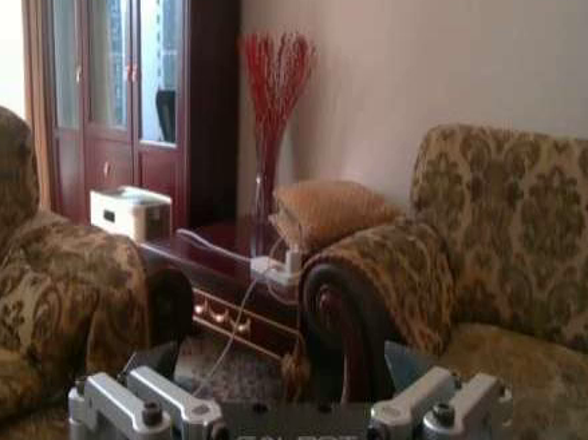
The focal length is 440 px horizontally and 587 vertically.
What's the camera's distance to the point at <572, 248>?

1.48 metres.

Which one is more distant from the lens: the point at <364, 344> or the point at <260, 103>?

The point at <260, 103>.

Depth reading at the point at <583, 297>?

1.45 metres.

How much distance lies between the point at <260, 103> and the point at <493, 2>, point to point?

1.08 metres.

